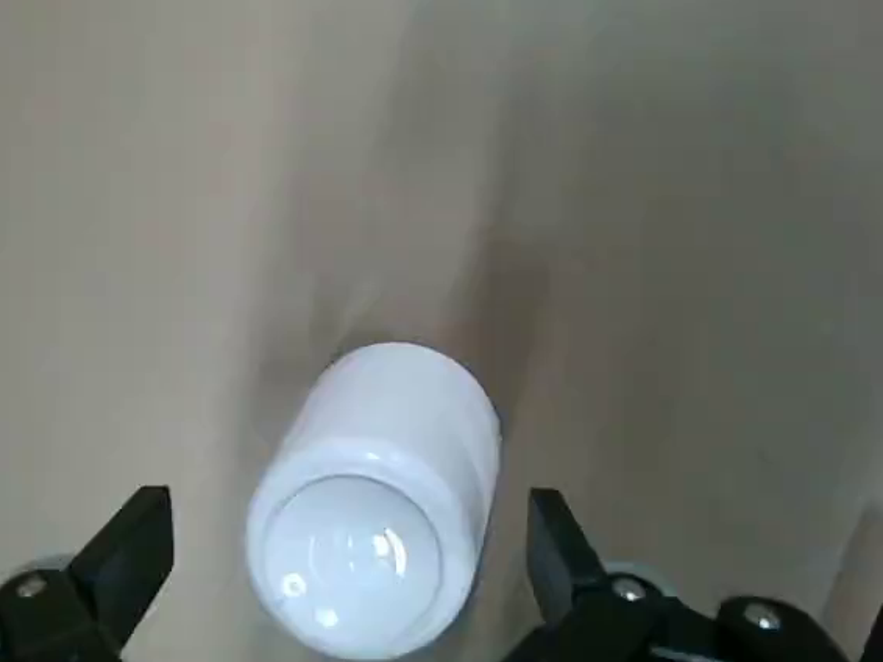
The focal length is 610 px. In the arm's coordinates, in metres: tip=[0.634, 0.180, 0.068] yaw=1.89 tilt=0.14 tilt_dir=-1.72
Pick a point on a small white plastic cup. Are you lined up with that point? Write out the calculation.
Small white plastic cup: pixel (372, 506)
Going straight down, the gripper lands at: (354, 501)
Gap right in the picture ≈ 0.007 m
Gap up in the picture ≈ 0.005 m
Picture right, in the arm's axes = (cos(yaw), sin(yaw)) = (cos(1.89), sin(1.89)) = (-0.314, 0.949)
Picture up, in the arm's axes = (-sin(yaw), cos(yaw)) = (-0.949, -0.314)
Move = gap right · picture right + gap up · picture up = 0.007 · (-0.314, 0.949) + 0.005 · (-0.949, -0.314) = (-0.007, 0.005) m
Goal = tip + move = (0.634, 0.180) + (-0.007, 0.005) = (0.627, 0.185) m
Distance to move = √((-0.007)² + 0.005²) = 0.009 m
Lined up (within 0.02 m)? 0.009 < 0.02, so yes
